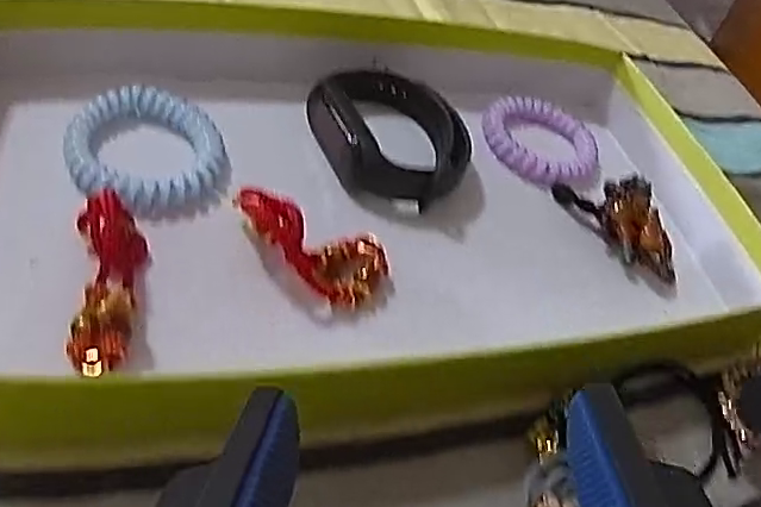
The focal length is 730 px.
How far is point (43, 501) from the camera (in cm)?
14.3
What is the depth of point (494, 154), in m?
0.292
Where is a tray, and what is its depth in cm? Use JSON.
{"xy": [503, 307], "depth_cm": 23.5}
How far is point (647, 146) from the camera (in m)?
0.321
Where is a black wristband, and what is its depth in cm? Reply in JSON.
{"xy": [337, 125], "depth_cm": 24.6}
